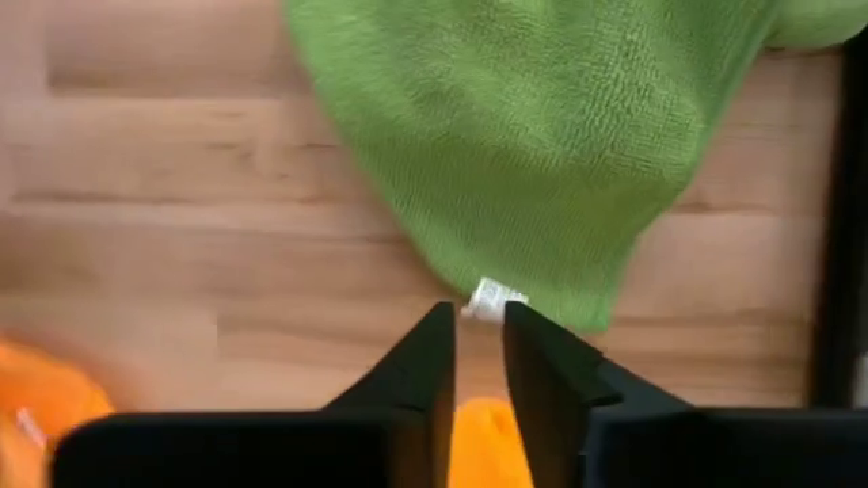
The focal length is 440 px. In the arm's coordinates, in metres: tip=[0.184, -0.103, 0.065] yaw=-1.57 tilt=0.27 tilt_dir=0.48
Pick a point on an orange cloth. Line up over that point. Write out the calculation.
Orange cloth: pixel (486, 461)
Going straight down, the gripper lands at: (490, 268)
Error right in the image ≈ 0.000 m
Error up in the image ≈ -0.071 m
Image right, in the arm's axes = (cos(yaw), sin(yaw)) = (cos(-1.57), sin(-1.57)) = (0.001, -1.000)
Image up, in the arm's axes = (-sin(yaw), cos(yaw)) = (1.000, 0.001)
Move = error right × image right + error up × image up = 0.000 × (0.001, -1.000) + (-0.071) × (1.000, 0.001) = (-0.071, 0.000) m
Goal = tip + move = (0.184, -0.103) + (-0.071, 0.000) = (0.113, -0.103) m
Distance to move = √((-0.071)² + 0.000²) = 0.071 m
Lined up already (within 0.02 m)? 0.071 ≥ 0.02, so no
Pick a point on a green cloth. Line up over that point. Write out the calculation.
Green cloth: pixel (525, 110)
Going straight down, the gripper lands at: (490, 268)
Error right in the image ≈ 0.011 m
Error up in the image ≈ 0.060 m
Image right, in the arm's axes = (cos(yaw), sin(yaw)) = (cos(-1.57), sin(-1.57)) = (0.001, -1.000)
Image up, in the arm's axes = (-sin(yaw), cos(yaw)) = (1.000, 0.001)
Move = error right × image right + error up × image up = 0.011 × (0.001, -1.000) + 0.060 × (1.000, 0.001) = (0.060, -0.011) m
Goal = tip + move = (0.184, -0.103) + (0.060, -0.011) = (0.244, -0.114) m
Distance to move = √(0.060² + (-0.011)²) = 0.061 m
Lined up already (within 0.02 m)? 0.061 ≥ 0.02, so no
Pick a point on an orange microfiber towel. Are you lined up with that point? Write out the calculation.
Orange microfiber towel: pixel (52, 399)
Going straight down, the gripper lands at: (490, 268)
Error right in the image ≈ -0.199 m
Error up in the image ≈ -0.063 m
Image right, in the arm's axes = (cos(yaw), sin(yaw)) = (cos(-1.57), sin(-1.57)) = (0.001, -1.000)
Image up, in the arm's axes = (-sin(yaw), cos(yaw)) = (1.000, 0.001)
Move = error right × image right + error up × image up = -0.199 × (0.001, -1.000) + (-0.063) × (1.000, 0.001) = (-0.063, 0.199) m
Goal = tip + move = (0.184, -0.103) + (-0.063, 0.199) = (0.121, 0.096) m
Distance to move = √((-0.063)² + 0.199²) = 0.209 m
Lined up (within 0.02 m)? 0.209 ≥ 0.02, so no
